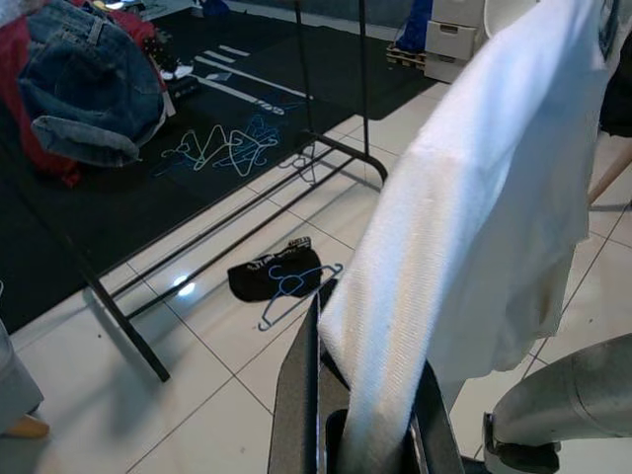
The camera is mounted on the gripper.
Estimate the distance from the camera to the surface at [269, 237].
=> About 1358 millimetres.
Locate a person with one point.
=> No person in view, so I can't say.
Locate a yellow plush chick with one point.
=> There isn't a yellow plush chick in this view.
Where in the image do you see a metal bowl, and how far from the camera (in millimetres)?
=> I can't spot any metal bowl.
